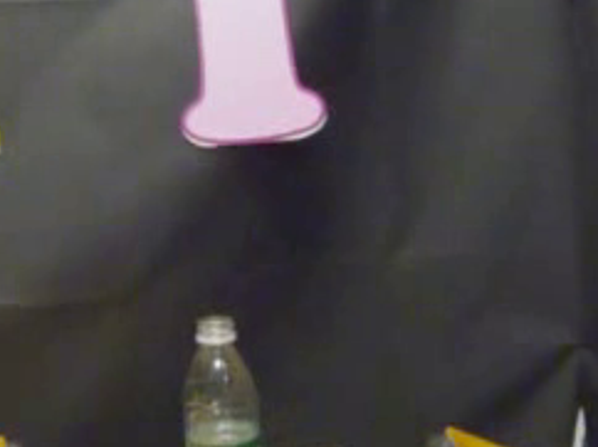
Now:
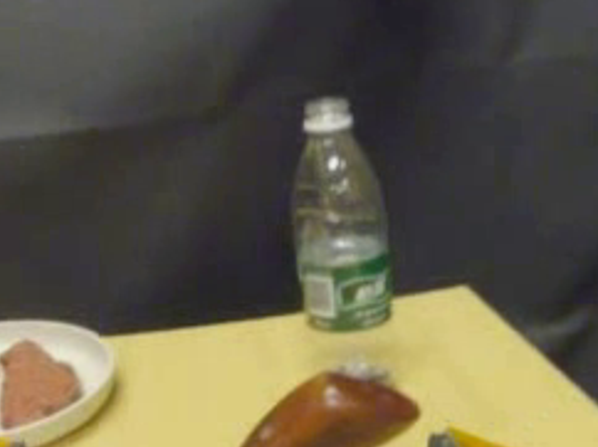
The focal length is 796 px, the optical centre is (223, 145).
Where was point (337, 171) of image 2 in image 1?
[221, 371]
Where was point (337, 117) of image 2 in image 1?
[223, 332]
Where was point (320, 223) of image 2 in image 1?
[204, 412]
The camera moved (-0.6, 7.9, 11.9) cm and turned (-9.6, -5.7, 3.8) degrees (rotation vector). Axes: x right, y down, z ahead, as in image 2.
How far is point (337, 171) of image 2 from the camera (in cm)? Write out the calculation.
In image 1: (221, 371)
Lens distortion: too large to triangulate
Estimated depth ≈ 50.9 cm
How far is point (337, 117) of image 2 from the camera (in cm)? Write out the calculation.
In image 1: (223, 332)
Lens distortion: too large to triangulate
Estimated depth ≈ 51.5 cm
